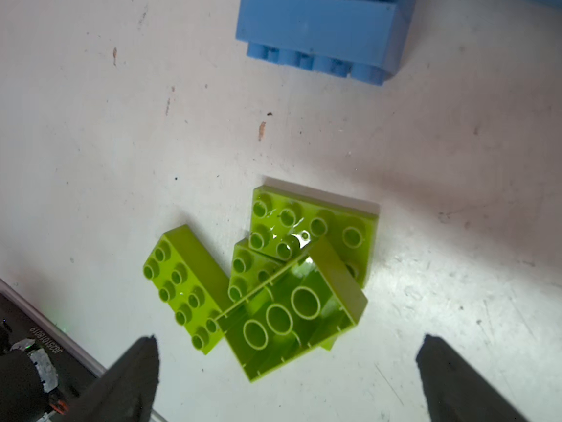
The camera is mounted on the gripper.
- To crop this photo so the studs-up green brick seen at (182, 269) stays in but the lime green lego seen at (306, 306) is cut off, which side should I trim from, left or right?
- right
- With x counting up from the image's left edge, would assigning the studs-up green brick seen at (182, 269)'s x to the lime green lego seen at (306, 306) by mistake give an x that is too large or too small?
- too small
